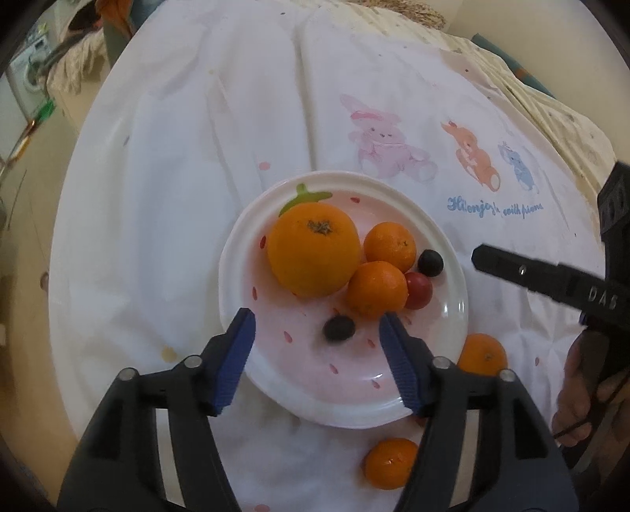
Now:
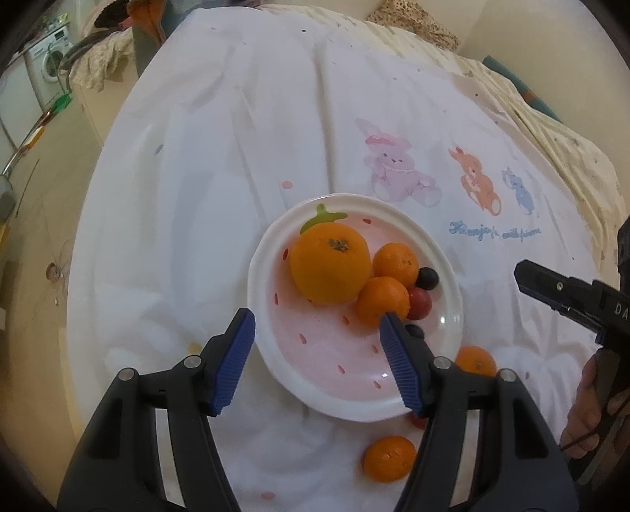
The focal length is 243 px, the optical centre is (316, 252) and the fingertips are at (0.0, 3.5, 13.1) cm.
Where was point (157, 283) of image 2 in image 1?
[124, 281]
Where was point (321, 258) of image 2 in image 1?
[304, 244]
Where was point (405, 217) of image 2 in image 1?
[398, 195]
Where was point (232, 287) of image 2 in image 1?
[203, 282]
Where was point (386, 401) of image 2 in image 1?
[384, 404]
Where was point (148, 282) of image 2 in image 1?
[116, 281]
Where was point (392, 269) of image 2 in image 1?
[386, 251]
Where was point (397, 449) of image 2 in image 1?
[400, 455]
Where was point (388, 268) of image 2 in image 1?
[381, 250]
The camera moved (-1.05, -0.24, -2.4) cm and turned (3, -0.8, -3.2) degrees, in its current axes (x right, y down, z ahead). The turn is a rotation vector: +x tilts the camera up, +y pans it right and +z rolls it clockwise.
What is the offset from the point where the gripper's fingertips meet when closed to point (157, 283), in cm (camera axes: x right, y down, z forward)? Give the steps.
Same point in image 1: (124, 281)
Lens distortion: too large to triangulate
Depth ≈ 14.4 cm
Right of the camera ≈ -11.2 cm
Down from the camera ≈ 2.2 cm
Offset = (right, down, depth) - fingertips = (-11.2, 2.2, 14.4) - (0.0, 3.5, 13.1) = (-11.2, -1.3, 1.3) cm
Between the fingers? no
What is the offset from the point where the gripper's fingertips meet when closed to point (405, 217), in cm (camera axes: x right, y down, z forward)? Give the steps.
Same point in image 1: (398, 195)
Lens distortion: small
With the camera's turn undone = (398, 195) rotated by (-3, 0.8, 3.2) degrees = (404, 213)
Shift in y = 213 - 217 = -4 px, too small to triangulate
Depth ≈ 23.6 cm
Right of the camera ≈ 9.2 cm
Down from the camera ≈ -3.5 cm
Offset = (right, down, depth) - fingertips = (9.2, -3.5, 23.6) - (0.0, 3.5, 13.1) = (9.2, -7.0, 10.5) cm
Between the fingers? no
